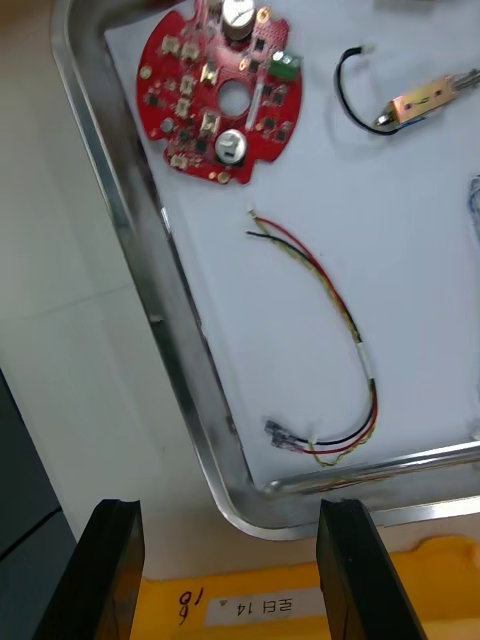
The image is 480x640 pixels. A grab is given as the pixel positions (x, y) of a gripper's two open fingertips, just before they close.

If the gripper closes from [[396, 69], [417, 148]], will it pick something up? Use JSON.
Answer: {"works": true}

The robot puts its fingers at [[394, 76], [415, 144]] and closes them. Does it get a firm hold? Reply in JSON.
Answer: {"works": true}

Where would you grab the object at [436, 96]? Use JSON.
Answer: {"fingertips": [[395, 68], [418, 149]]}

